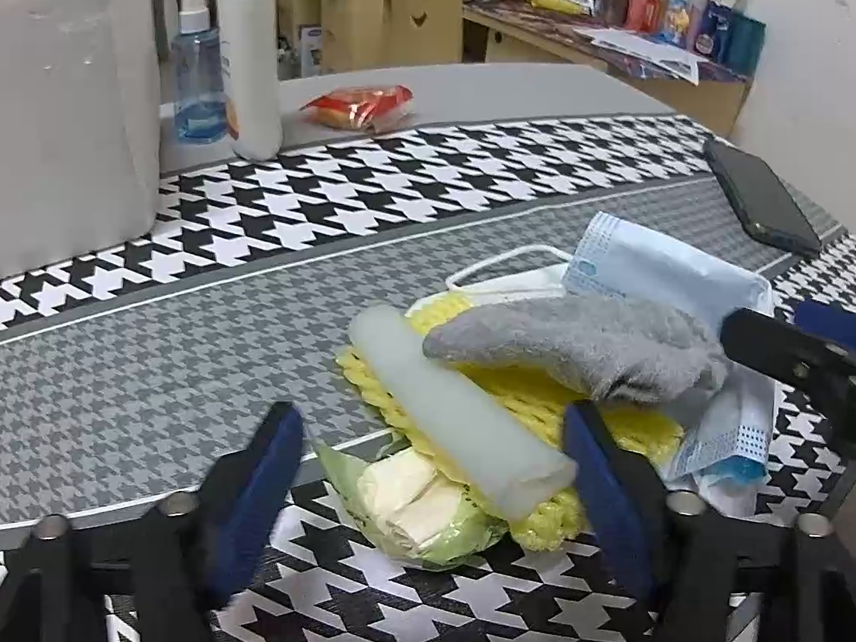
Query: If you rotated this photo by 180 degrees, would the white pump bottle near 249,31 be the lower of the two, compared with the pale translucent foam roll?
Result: Yes.
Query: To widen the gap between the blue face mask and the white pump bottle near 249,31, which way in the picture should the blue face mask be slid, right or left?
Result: Right.
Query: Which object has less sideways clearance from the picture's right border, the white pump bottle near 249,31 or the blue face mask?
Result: The blue face mask.
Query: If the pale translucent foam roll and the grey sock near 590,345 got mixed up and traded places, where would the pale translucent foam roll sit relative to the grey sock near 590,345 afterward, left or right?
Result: Right.
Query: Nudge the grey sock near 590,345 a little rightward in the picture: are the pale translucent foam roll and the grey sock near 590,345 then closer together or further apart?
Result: Further apart.
